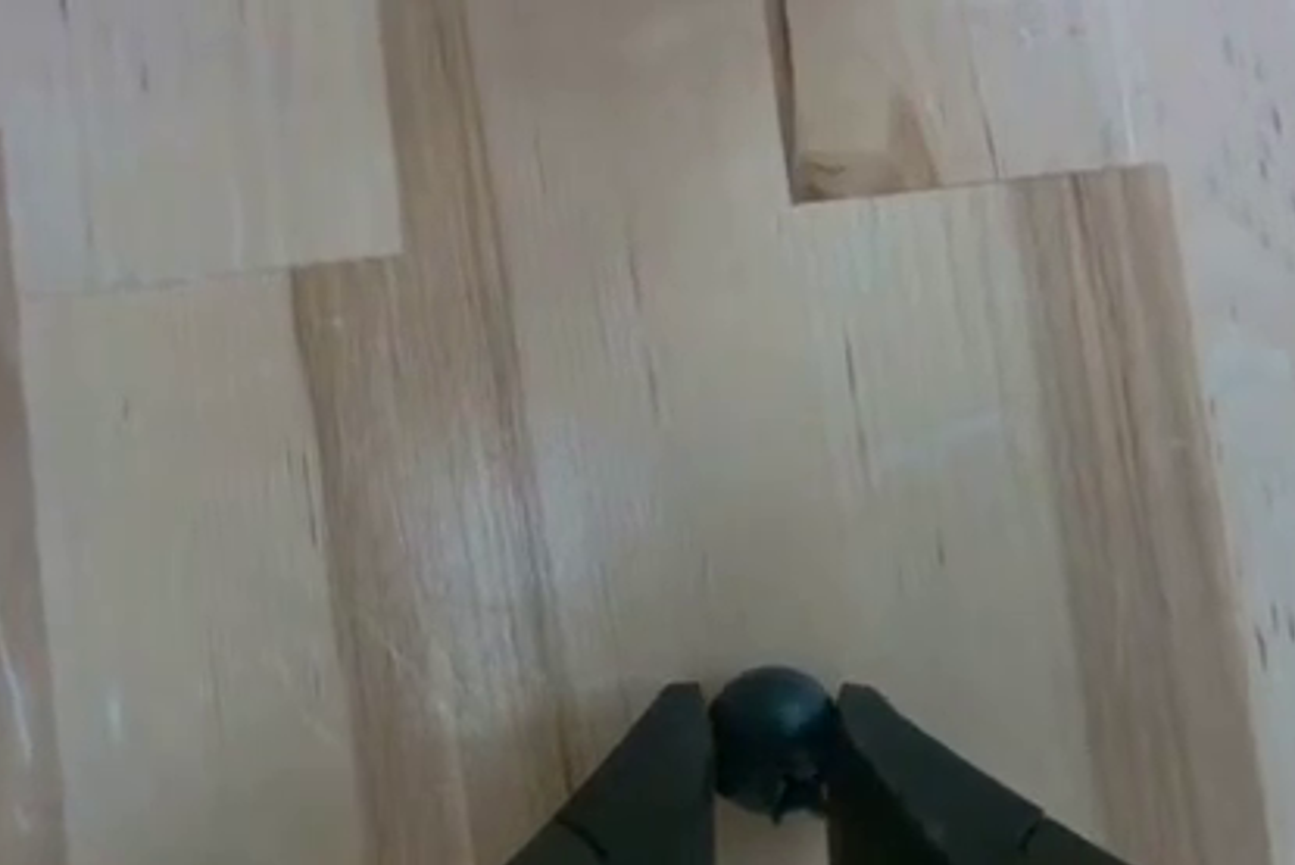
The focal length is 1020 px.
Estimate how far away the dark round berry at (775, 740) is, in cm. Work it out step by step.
Physical size ≈ 1.6 cm
Edges: (775, 666), (775, 819)
Size in pixels = 819 - 666 = 153 px
Depth = focal length * physical size / size in pixels = 1020 * 1.6 / 153 = 10.7 cm
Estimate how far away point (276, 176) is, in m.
0.114
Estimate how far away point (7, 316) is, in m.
0.113
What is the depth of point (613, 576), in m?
0.113
